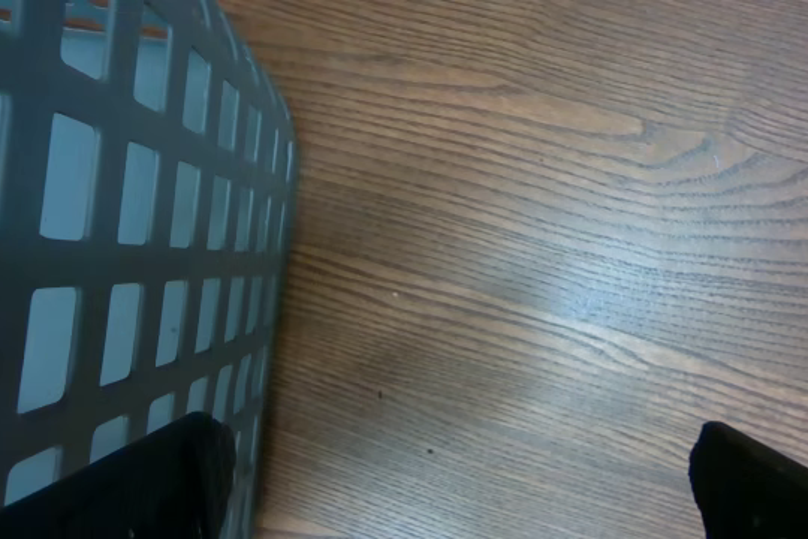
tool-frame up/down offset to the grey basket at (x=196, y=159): up: 3.6 centimeters
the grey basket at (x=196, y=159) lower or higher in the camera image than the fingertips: higher
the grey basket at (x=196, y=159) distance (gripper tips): 12.5 centimeters
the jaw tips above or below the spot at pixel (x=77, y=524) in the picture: above
